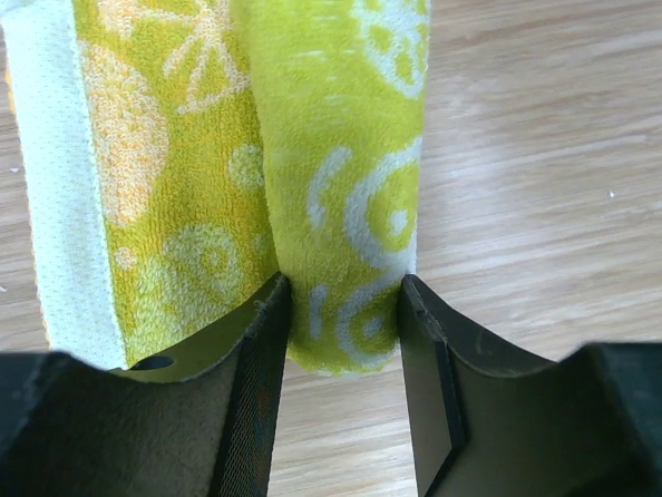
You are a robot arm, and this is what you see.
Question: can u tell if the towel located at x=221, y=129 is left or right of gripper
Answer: left

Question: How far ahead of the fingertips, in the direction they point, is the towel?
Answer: 3.4 cm

